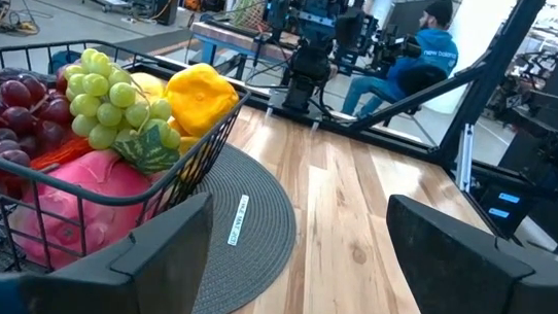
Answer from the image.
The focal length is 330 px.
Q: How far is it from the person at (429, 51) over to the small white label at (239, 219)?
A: 2.773 m
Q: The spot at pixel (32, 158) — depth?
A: 0.258 m
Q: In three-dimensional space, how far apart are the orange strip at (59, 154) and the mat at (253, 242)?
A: 0.204 m
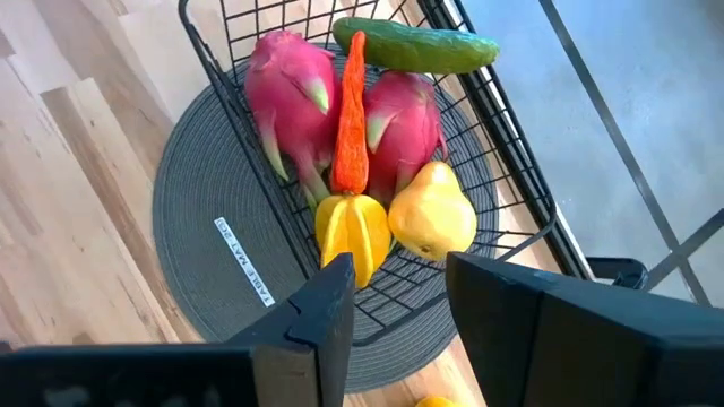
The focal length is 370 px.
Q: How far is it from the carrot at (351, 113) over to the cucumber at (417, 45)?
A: 0.092 m
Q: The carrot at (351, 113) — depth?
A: 0.319 m
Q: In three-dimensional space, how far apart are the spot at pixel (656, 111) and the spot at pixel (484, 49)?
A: 2.260 m
